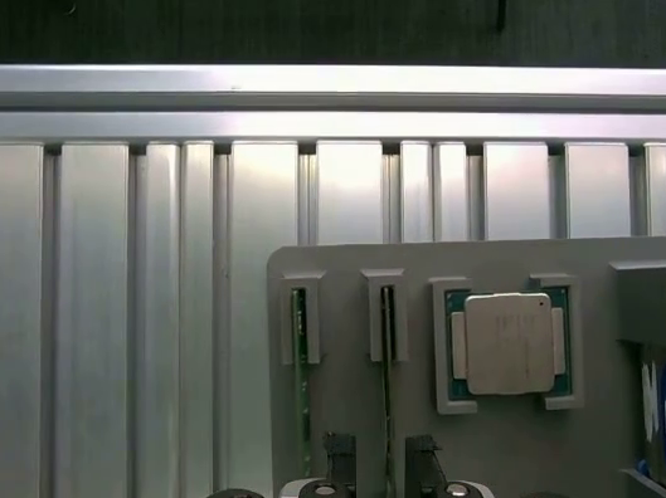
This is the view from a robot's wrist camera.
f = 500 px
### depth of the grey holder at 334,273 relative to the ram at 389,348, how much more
3.1 cm.

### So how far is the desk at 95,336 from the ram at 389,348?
13.7 cm.

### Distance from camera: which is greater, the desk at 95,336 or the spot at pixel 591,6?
The spot at pixel 591,6.

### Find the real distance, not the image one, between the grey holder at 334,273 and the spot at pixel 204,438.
9.7 cm.

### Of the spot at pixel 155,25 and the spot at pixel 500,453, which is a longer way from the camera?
The spot at pixel 155,25.

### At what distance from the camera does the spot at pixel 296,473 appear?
21.9 cm.

